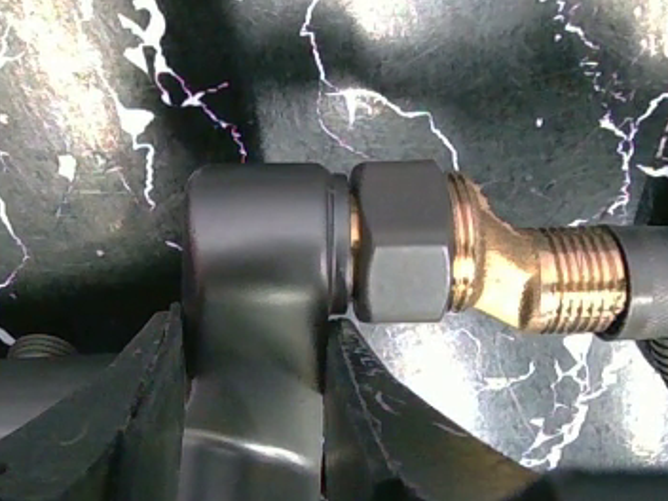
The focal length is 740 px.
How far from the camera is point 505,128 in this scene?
191mm

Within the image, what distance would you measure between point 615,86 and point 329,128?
7.2 cm

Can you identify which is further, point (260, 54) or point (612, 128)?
point (612, 128)

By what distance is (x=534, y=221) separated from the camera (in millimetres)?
209

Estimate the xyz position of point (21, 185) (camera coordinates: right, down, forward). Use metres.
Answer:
(-0.077, -0.016, 0.176)

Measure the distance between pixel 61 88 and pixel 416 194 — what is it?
0.299ft

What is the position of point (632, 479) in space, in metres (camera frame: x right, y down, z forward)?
(0.014, 0.010, 0.036)

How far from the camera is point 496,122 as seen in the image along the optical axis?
19.0 centimetres

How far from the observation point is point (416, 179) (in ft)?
0.410

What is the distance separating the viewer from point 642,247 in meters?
0.138

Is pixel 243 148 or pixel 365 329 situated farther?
pixel 365 329

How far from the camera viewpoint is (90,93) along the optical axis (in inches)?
6.57

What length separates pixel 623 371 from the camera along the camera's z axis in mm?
248

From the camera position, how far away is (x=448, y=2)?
0.560 feet

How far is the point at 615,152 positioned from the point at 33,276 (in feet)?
0.517

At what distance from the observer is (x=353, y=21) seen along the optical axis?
16.9 centimetres

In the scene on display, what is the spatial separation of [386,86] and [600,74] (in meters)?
0.054

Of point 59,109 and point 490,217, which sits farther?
point 59,109

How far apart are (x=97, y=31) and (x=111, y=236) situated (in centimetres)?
5.4

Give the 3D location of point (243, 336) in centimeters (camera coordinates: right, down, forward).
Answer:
(-1.6, 1.5, 12.9)

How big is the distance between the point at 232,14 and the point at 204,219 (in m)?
0.063

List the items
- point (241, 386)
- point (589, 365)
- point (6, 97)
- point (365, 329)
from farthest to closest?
point (589, 365), point (365, 329), point (6, 97), point (241, 386)

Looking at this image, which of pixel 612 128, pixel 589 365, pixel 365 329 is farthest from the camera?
pixel 589 365
